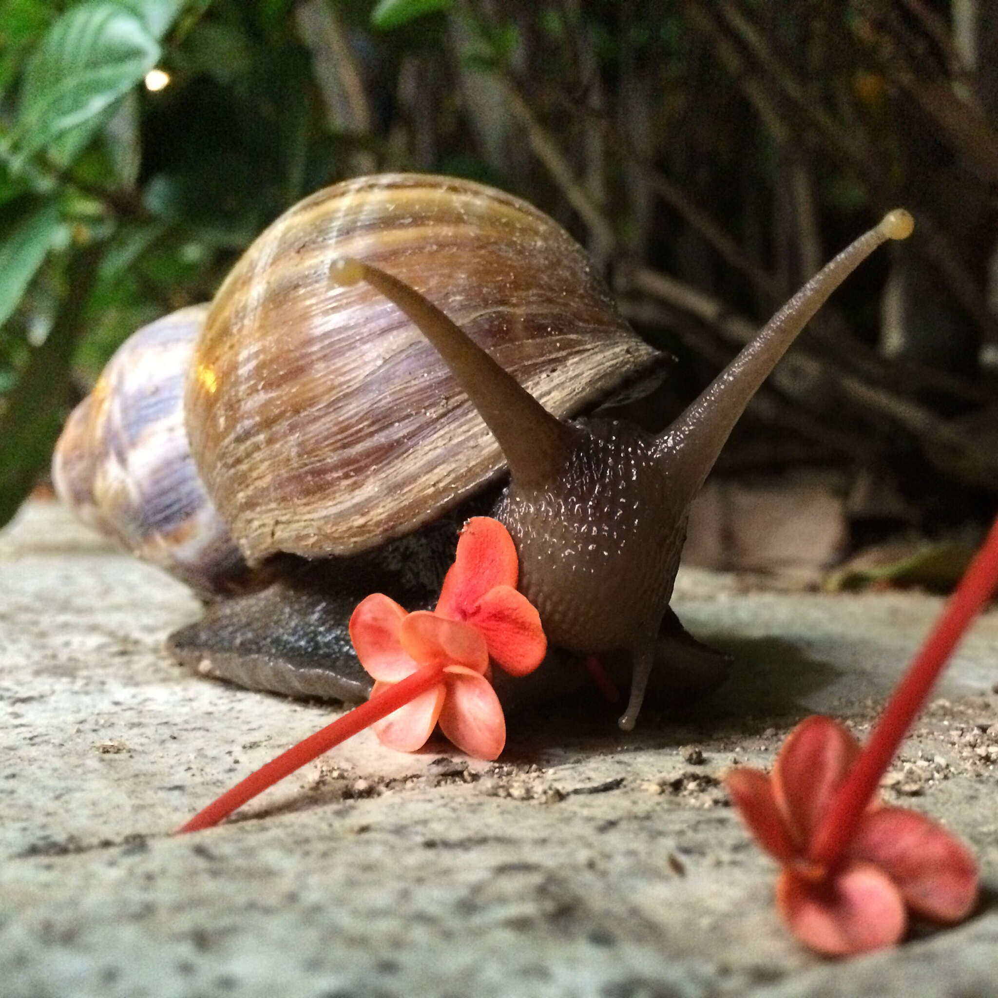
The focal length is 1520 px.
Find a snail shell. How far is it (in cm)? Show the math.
Pixel: (369, 377)
Edges: (201, 473), (573, 241)
Size in pixels = √((573 − 201)² + (473 − 241)²) = 438 px
Real size ≈ 4.7 cm
Depth = focal length × real size / size in pixels = 1520 × 4.7 / 438 = 16.3 cm
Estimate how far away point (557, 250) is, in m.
0.170
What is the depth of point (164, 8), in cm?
20.5
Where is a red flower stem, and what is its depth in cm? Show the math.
Pixel: (316, 746)
Edges: (177, 833), (442, 667)
Size in pixels = √((442 − 177)² + (833 − 667)²) = 313 px
Real size ≈ 2.7 cm
Depth = focal length × real size / size in pixels = 1520 × 2.7 / 313 = 13.1 cm
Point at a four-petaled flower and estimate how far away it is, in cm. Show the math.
Pixel: (427, 667)
Edges: (182, 832), (517, 574)
Size in pixels = √((517 − 182)² + (832 − 574)²) = 423 px
Real size ≈ 4.0 cm
Depth = focal length × real size / size in pixels = 1520 × 4.0 / 423 = 14.4 cm
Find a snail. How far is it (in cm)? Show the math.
Pixel: (418, 432)
Edges: (53, 462), (909, 229)
Size in pixels = √((909 − 53)² + (462 − 229)²) = 887 px
Real size ≈ 9.5 cm
Depth = focal length × real size / size in pixels = 1520 × 9.5 / 887 = 16.3 cm
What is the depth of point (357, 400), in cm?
16.1
